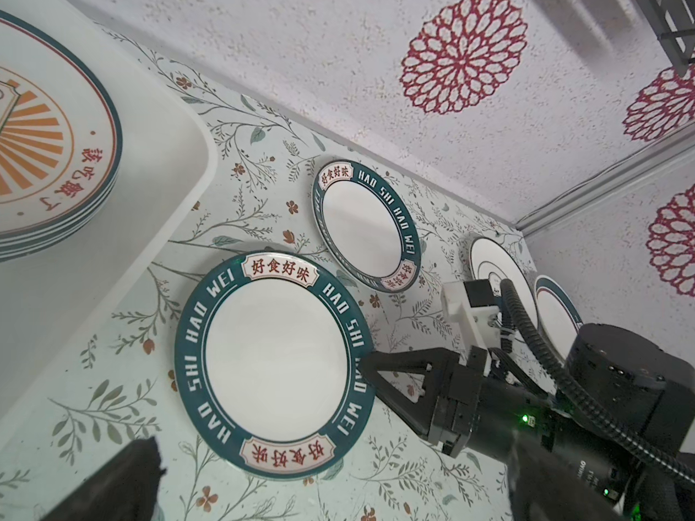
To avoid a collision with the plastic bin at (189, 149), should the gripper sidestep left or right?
right
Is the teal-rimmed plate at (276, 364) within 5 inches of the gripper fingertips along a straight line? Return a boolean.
false
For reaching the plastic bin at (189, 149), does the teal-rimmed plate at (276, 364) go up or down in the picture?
up
